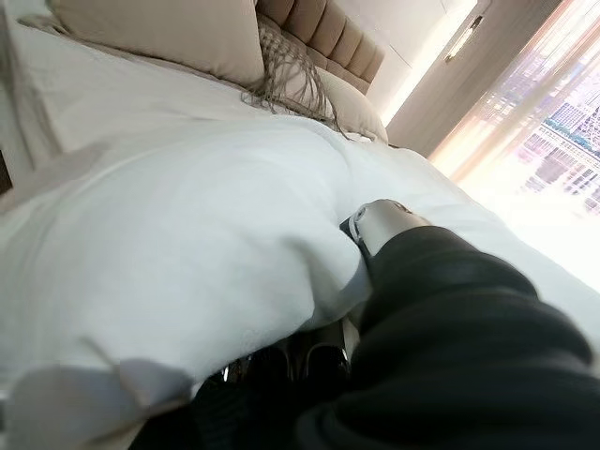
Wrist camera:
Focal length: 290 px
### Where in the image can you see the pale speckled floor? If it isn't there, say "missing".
missing

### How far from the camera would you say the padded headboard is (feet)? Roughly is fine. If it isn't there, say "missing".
5 ft.

